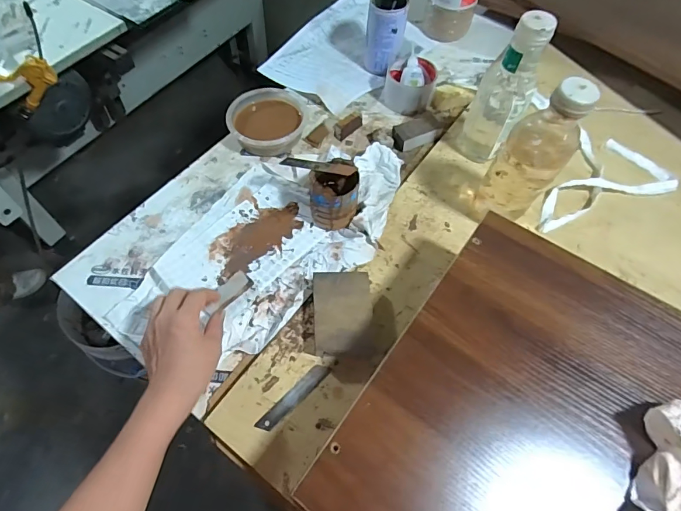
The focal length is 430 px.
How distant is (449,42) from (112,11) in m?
0.683

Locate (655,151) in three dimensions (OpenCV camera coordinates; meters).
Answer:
(0.480, -0.159, 0.704)

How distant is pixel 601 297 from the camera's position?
442 millimetres

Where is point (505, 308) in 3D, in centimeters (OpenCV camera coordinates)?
(15.8, 5.1, 43.0)

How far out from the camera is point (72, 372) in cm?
125.2

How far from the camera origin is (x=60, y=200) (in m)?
1.626

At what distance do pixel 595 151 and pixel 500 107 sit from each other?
221 mm

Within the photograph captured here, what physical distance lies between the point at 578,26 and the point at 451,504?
2.932 feet

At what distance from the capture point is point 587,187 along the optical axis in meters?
0.643

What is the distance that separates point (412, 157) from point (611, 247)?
0.985 feet

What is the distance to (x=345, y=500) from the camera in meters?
0.339

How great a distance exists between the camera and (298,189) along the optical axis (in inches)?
25.02

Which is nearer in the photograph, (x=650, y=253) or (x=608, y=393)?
(x=608, y=393)

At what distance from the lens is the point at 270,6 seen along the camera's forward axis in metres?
1.687

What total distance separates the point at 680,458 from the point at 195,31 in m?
1.711

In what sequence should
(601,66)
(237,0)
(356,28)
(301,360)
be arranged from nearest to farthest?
(301,360) < (601,66) < (356,28) < (237,0)

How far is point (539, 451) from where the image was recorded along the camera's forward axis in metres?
0.369

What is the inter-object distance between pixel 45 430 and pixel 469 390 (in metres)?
1.303

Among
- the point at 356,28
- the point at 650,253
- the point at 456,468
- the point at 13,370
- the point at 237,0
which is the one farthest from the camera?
the point at 237,0

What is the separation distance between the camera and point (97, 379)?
1.238 metres

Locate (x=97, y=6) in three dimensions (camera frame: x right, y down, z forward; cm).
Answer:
(-51.2, -52.3, 85.1)

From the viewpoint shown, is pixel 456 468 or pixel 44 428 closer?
pixel 456 468

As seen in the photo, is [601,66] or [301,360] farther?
[601,66]
